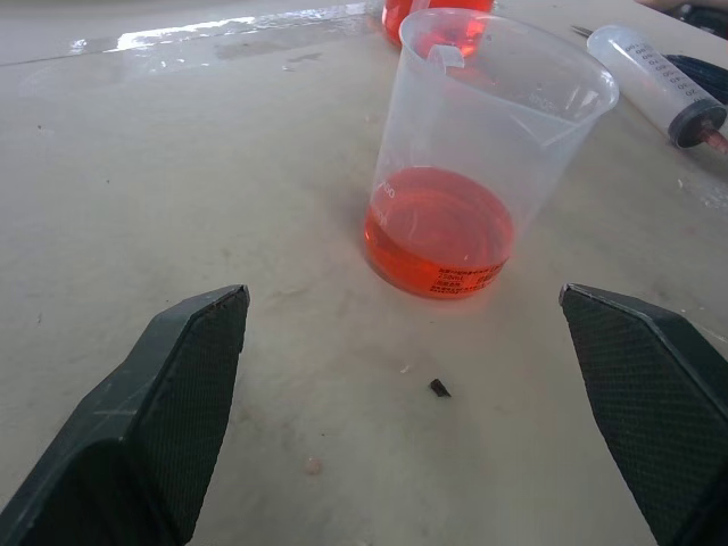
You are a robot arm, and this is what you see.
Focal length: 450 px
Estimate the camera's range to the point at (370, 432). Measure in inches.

5 inches

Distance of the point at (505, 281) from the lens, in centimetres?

17 centimetres

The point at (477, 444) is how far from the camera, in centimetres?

12 centimetres

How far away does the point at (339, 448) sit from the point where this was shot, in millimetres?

115 millimetres

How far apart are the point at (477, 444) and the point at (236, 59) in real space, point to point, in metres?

0.24 metres

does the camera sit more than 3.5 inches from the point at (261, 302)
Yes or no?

Yes

